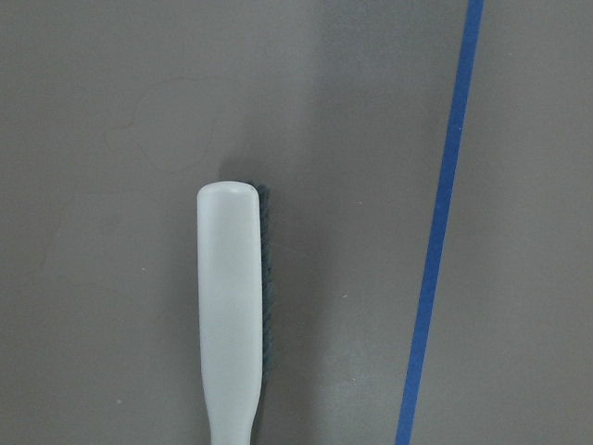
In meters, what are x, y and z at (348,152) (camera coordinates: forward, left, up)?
(0.300, -0.036, 0.048)

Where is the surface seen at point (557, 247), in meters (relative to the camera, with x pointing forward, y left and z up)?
(0.289, -0.175, -0.018)

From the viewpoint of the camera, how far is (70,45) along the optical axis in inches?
12.45

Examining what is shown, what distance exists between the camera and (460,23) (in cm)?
28.9

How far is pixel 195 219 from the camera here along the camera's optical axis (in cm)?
31.2

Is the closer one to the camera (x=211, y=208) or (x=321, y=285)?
(x=211, y=208)

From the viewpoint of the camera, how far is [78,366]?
12.84 inches

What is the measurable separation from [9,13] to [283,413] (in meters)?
0.361

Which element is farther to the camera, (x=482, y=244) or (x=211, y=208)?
(x=482, y=244)

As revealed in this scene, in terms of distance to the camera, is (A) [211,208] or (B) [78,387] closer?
(A) [211,208]

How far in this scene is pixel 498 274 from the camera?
29.3 cm

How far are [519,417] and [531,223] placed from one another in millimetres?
134

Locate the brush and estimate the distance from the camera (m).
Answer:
[229,315], 0.269 m

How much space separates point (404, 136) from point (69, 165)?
0.246 m

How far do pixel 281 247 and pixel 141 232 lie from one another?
105 millimetres

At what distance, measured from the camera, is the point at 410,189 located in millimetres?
296

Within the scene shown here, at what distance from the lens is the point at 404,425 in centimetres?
30.3

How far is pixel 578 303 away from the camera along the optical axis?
0.289 m
